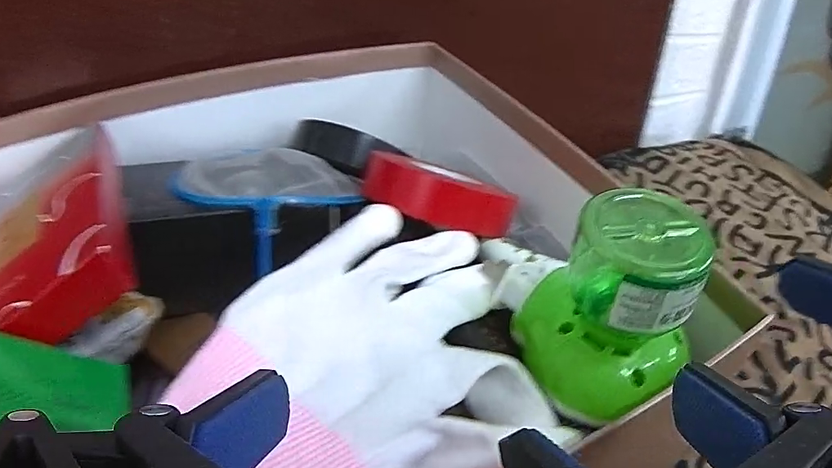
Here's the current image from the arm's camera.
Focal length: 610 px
* **farther of the red tape roll and the red packet at pixel column 42, row 256:** red tape roll
* **the red tape roll breadth (cm):** 2.5
* **the green mosquito-repellent bottle depth (from camera) (cm):** 19.7
* **the red tape roll estimated length (cm):** 6.9
